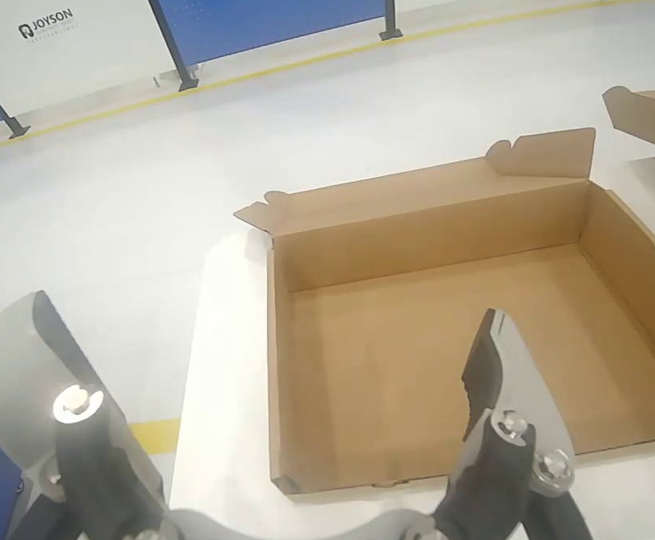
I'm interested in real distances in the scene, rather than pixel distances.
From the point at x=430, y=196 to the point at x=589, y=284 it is 0.6 ft.
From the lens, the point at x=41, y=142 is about 9.5 ft away.
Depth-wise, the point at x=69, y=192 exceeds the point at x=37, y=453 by 7.2 ft.
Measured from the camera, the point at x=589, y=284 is 1.2 ft away.
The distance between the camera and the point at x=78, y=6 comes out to 8.5 ft.
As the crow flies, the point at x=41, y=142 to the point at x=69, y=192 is 3.5 ft.
